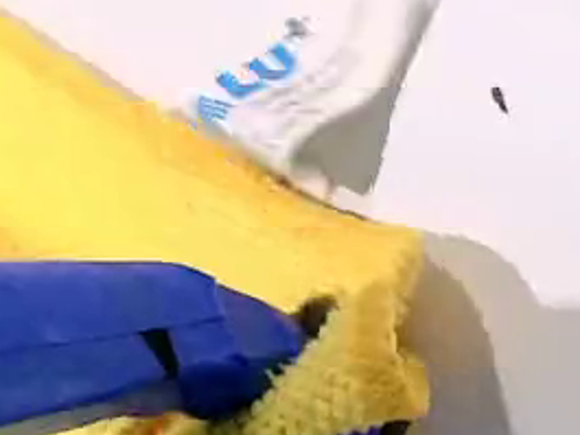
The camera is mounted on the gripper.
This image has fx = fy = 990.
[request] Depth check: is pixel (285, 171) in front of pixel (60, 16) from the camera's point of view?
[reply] yes
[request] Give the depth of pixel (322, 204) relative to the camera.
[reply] 13.8 centimetres
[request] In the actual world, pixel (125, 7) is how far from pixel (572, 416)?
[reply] 8.7 centimetres
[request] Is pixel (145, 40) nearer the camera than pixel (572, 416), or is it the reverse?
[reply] pixel (572, 416)
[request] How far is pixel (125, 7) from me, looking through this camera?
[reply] 15.3 centimetres
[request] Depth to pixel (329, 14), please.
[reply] 13.3 centimetres
